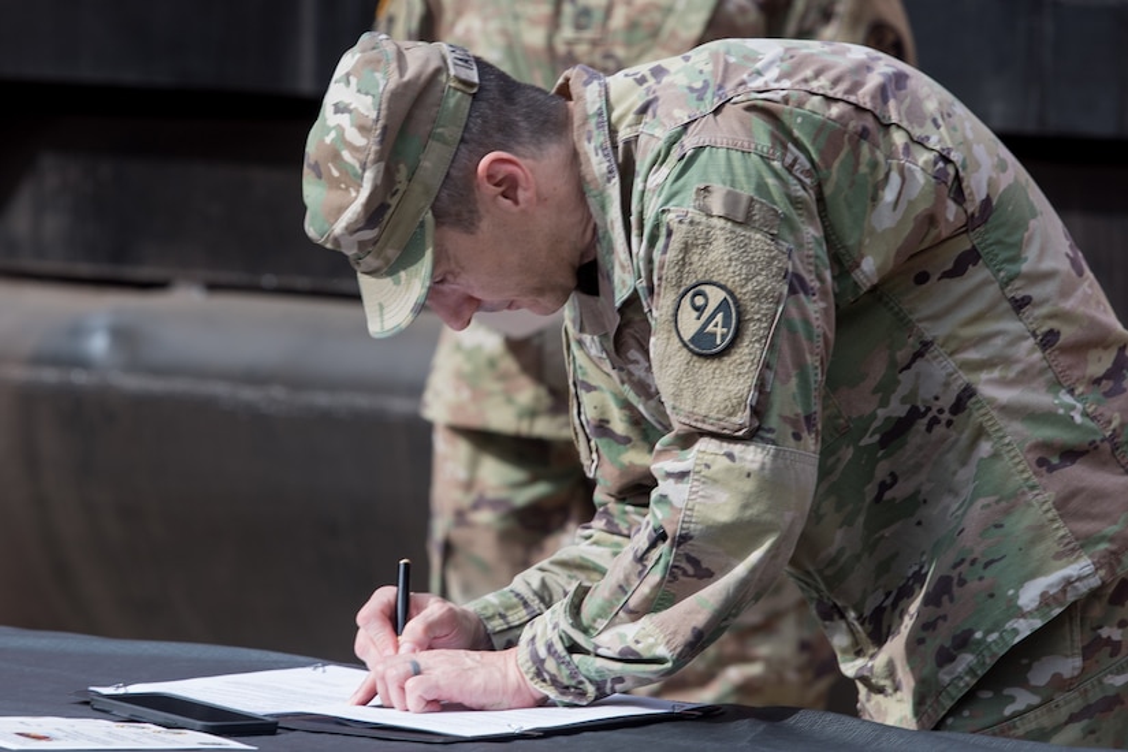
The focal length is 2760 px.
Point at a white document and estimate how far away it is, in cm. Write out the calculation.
Location: (345, 682)
Endpoints: (95, 687), (689, 707)
Apparent size = √((689 − 95)² + (707 − 687)²) = 594 px
True size ≈ 46.2 cm
Depth = focal length × true size ÷ apparent size = 2760 × 46.2 ÷ 594 = 214.7 cm
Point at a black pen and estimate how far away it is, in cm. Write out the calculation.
Location: (402, 595)
Endpoints: (399, 633), (405, 559)
Apparent size = √((405 − 399)² + (633 − 559)²) = 74 px
True size ≈ 6.1 cm
Depth = focal length × true size ÷ apparent size = 2760 × 6.1 ÷ 74 = 227.5 cm
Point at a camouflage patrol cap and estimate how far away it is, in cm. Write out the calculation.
Location: (384, 166)
Endpoints: (368, 330), (401, 43)
Apparent size = √((401 − 368)² + (330 − 43)²) = 289 px
True size ≈ 22.0 cm
Depth = focal length × true size ÷ apparent size = 2760 × 22.0 ÷ 289 = 210.1 cm
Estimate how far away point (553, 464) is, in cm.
314.3
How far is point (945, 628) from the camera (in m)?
2.182
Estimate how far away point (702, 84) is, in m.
2.083
